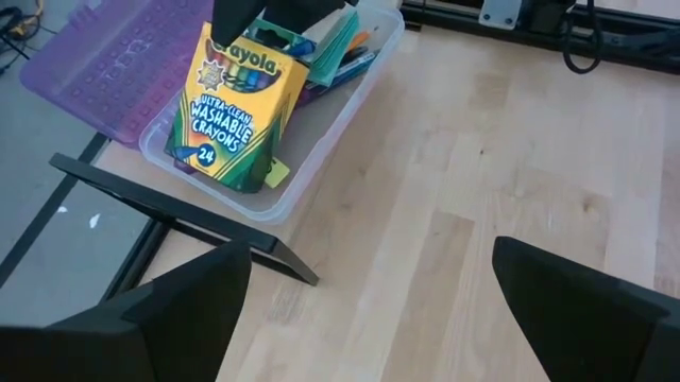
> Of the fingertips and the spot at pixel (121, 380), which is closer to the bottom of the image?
The spot at pixel (121, 380)
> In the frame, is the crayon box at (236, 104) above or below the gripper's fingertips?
Above
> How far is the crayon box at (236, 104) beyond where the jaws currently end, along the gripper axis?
0.156 meters
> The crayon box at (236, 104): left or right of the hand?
Left
